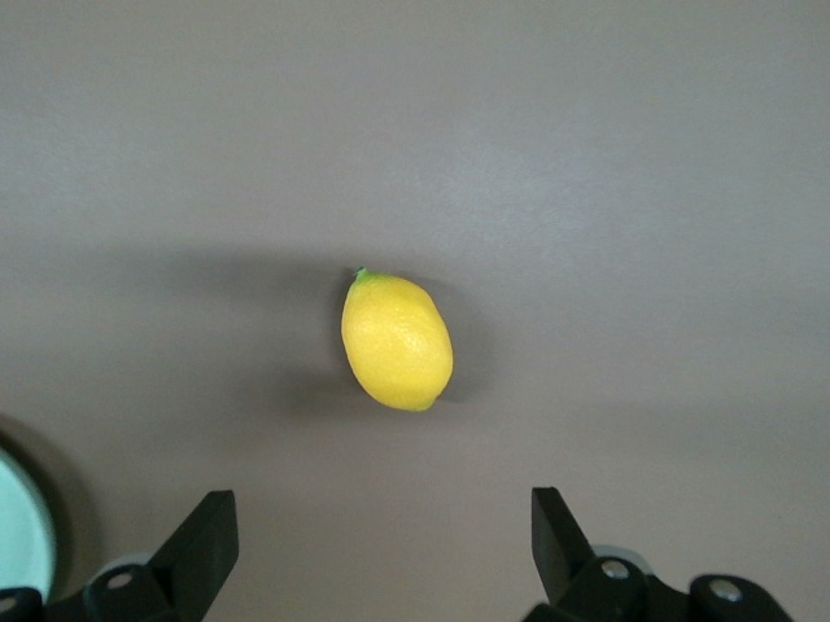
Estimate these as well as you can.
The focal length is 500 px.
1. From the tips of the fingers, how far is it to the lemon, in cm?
12.4
